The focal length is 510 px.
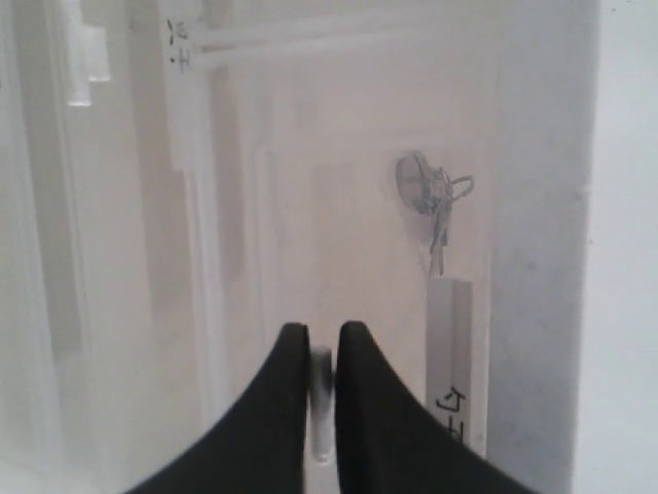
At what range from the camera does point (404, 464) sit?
0.07 metres

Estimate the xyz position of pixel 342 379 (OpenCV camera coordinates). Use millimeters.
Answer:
(3, 29, 95)

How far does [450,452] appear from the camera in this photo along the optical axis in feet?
0.23

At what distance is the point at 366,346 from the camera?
10.4cm

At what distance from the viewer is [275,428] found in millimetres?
74

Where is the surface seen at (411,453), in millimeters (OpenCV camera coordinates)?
(11, 31, 69)

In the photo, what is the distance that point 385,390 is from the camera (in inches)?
3.43

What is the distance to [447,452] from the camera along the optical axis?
7.0 centimetres

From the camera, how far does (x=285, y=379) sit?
0.09 m

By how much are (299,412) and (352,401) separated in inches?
0.43

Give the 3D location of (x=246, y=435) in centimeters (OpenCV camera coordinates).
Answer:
(-1.1, 3.0, 7.2)

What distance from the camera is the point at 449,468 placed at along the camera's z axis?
6.5 cm

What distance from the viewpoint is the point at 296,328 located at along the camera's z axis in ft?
0.38
